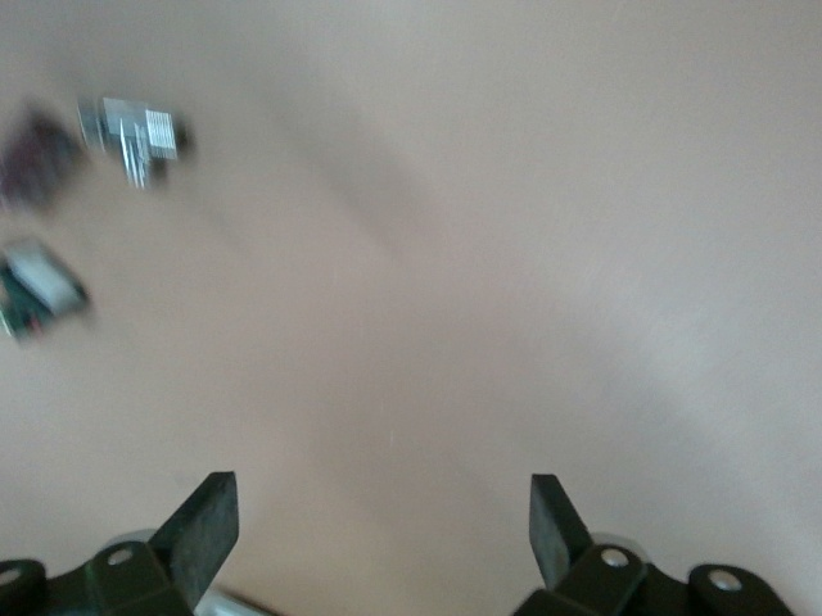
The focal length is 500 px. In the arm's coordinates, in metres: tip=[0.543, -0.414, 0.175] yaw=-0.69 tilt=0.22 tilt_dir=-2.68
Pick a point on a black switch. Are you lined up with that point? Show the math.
Black switch: at (39, 289)
Where the gripper would land: (423, 330)
Error right in the image ≈ -0.256 m
Error up in the image ≈ 0.032 m
Image right, in the arm's axes = (cos(yaw), sin(yaw)) = (cos(-0.69), sin(-0.69)) = (0.771, -0.637)
Image up, in the arm's axes = (-sin(yaw), cos(yaw)) = (0.637, 0.771)
Move = error right × image right + error up × image up = -0.256 × (0.771, -0.637) + 0.032 × (0.637, 0.771) = (-0.177, 0.188) m
Goal = tip + move = (0.543, -0.414) + (-0.177, 0.188) = (0.366, -0.226) m
Length of the move = √((-0.177)² + 0.188²) = 0.258 m
Lined up (within 0.02 m)? 0.258 ≥ 0.02, so no
